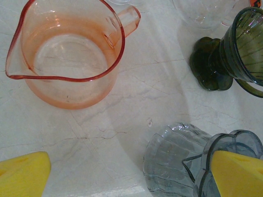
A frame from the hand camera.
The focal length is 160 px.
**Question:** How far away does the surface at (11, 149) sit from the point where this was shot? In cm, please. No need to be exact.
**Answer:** about 17 cm

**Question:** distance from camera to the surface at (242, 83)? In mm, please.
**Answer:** about 243 mm

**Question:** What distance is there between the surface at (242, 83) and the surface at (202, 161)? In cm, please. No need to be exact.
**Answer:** about 18 cm

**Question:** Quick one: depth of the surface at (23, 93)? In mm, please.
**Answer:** about 176 mm

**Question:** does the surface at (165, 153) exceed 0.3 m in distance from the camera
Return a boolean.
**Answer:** false

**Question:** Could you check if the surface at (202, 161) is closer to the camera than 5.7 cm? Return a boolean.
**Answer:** false

